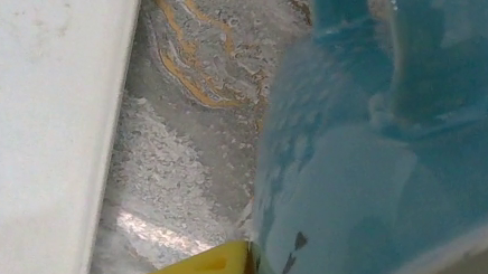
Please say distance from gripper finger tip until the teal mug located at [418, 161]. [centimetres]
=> 4.8 centimetres
